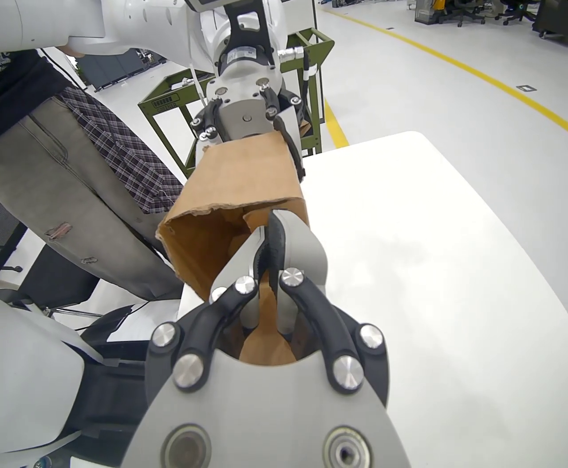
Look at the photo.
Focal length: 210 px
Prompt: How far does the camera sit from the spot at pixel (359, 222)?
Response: 40.4 centimetres.

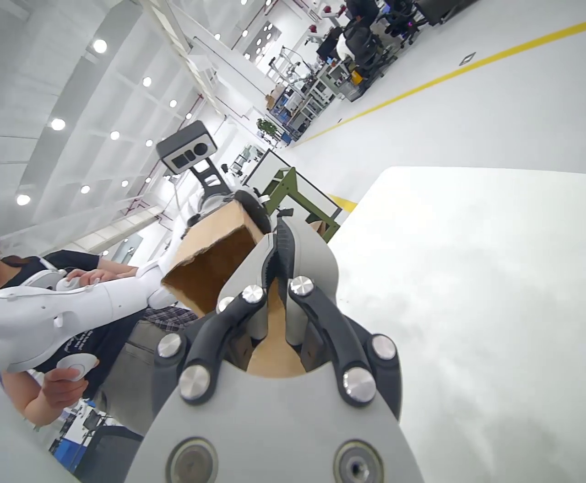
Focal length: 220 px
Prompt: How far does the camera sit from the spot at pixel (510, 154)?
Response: 84.3 centimetres.

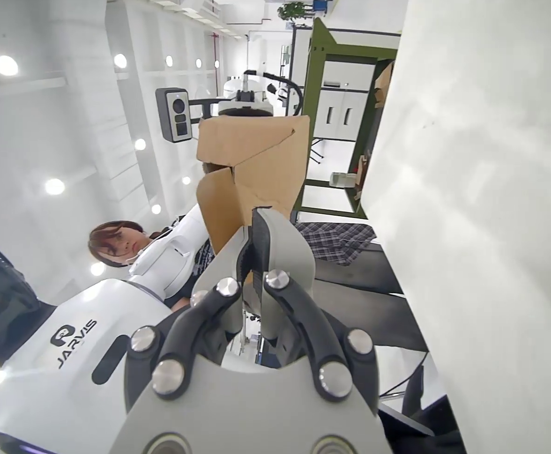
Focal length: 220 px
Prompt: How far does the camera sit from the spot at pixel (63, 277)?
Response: 327.2 centimetres.

